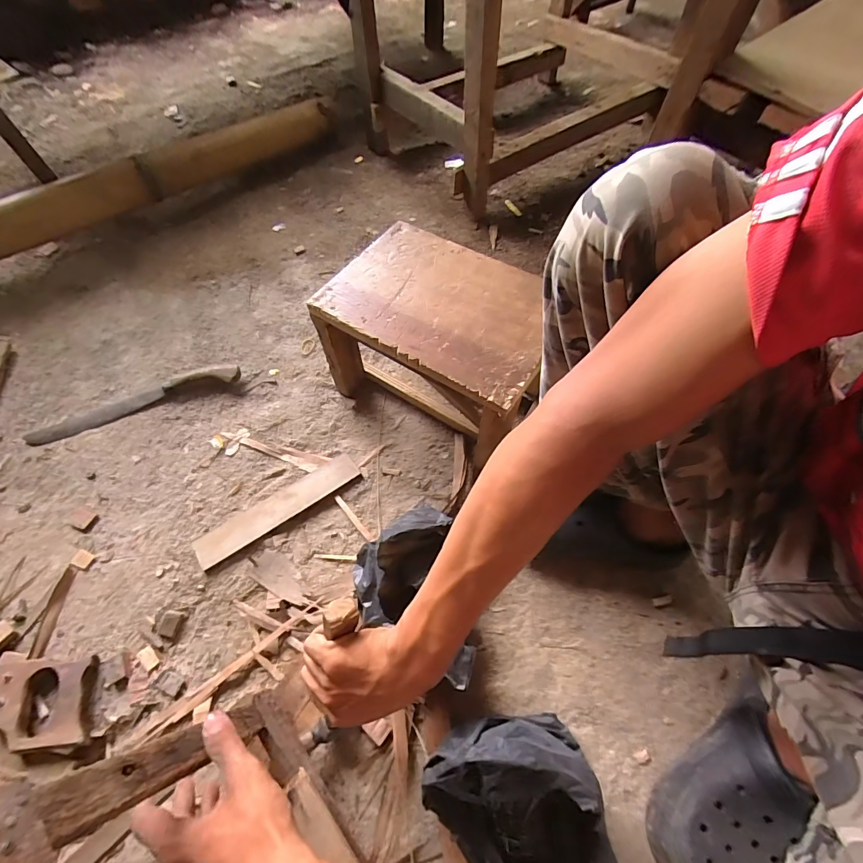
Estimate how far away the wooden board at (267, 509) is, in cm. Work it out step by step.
Endpoints: (196, 558), (354, 461)
Real size ≈ 29.4 cm
Size in pixels = √((354 - 196)² + (558 - 461)²) = 185 px
Focal length ≈ 400 px
Depth = focal length × real size / size in pixels = 400 × 29.4 / 185 = 63.6 cm
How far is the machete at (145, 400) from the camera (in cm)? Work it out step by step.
Endpoints: (23, 439), (240, 367)
Real size ≈ 41.2 cm
Size in pixels = √((240 - 23)² + (439 - 367)²) = 229 px
Depth = focal length × real size / size in pixels = 400 × 41.2 / 229 = 72.0 cm
